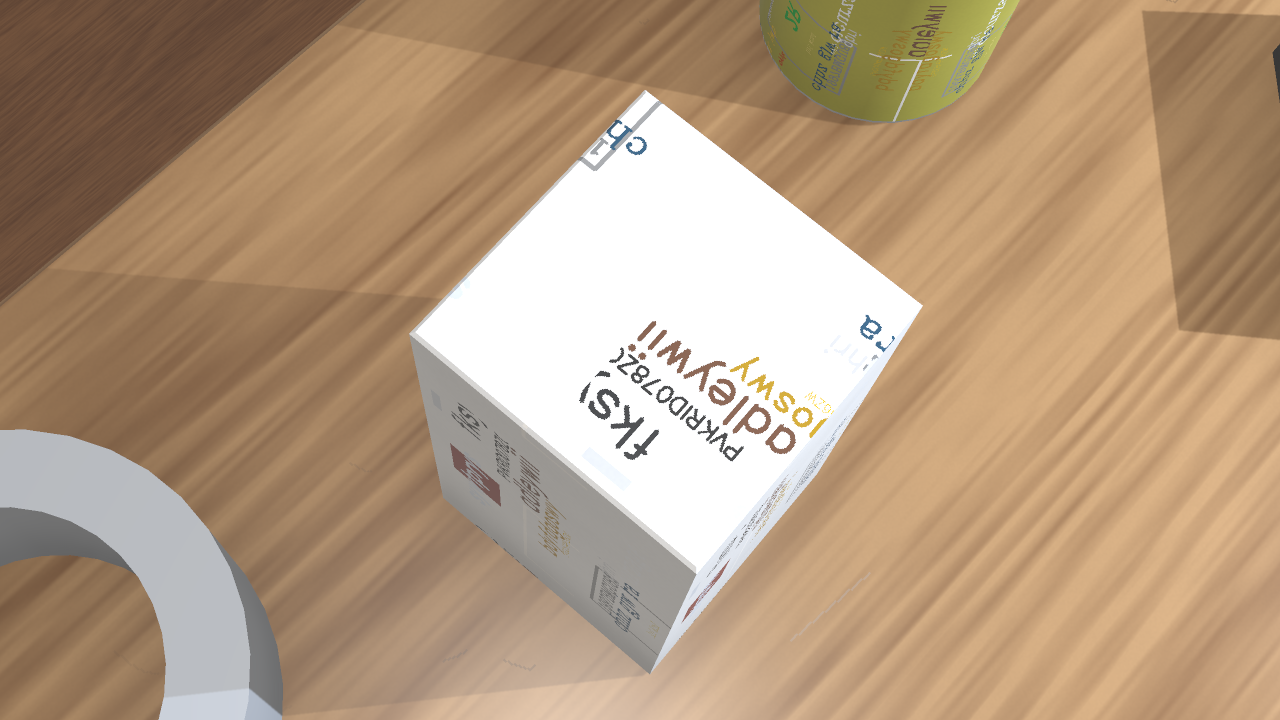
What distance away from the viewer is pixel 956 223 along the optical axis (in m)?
0.44

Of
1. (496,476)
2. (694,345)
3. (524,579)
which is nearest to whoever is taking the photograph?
(694,345)

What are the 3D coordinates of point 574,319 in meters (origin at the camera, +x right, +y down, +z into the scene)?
(-0.012, -0.007, 0.295)

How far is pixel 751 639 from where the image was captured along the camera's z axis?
399 millimetres

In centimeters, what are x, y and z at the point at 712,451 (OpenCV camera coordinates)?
(1.3, 1.6, 28.8)

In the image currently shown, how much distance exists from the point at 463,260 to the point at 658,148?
0.13m

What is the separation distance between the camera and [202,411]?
0.41 metres

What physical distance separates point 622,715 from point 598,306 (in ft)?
0.44

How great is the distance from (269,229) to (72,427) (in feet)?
0.23

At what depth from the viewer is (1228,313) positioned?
0.43m

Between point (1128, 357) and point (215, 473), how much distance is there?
238 mm

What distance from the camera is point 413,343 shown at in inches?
11.66

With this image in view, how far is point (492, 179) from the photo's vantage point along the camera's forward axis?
0.43m

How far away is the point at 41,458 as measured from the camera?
13.93 inches

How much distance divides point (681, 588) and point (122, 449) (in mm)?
174

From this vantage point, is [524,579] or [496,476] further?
[524,579]

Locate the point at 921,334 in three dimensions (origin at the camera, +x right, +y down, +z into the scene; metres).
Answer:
(0.074, -0.007, 0.428)

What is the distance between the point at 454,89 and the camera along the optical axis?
44.3 cm

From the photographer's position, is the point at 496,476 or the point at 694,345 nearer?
the point at 694,345

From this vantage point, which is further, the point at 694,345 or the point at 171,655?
the point at 171,655

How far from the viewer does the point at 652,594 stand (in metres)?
0.32

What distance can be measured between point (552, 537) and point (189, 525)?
3.10 inches

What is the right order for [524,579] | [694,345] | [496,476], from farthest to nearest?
1. [524,579]
2. [496,476]
3. [694,345]
